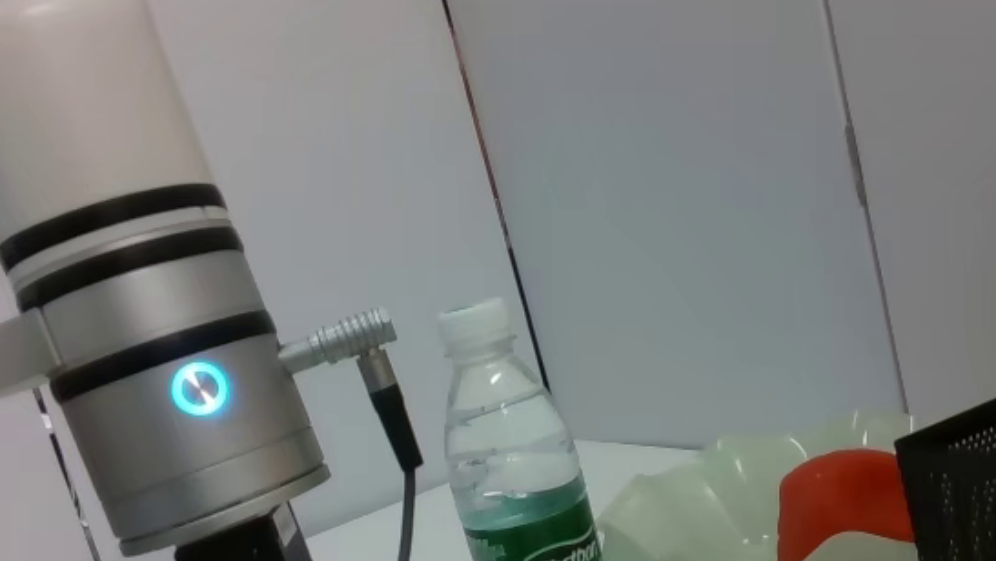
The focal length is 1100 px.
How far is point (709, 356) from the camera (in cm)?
81.4
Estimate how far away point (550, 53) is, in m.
0.856
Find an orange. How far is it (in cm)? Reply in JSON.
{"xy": [843, 503], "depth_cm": 47.3}
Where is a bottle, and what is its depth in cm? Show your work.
Location: (525, 503)
Edges: (457, 513), (583, 479)
Apparent span = √((583 − 457)² + (513 − 479)²) = 131 px
Actual span ≈ 5.9 cm
Distance = focal length × actual span ÷ apparent span = 1100 × 5.9 ÷ 131 = 49.5 cm
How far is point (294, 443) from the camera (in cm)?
32.2
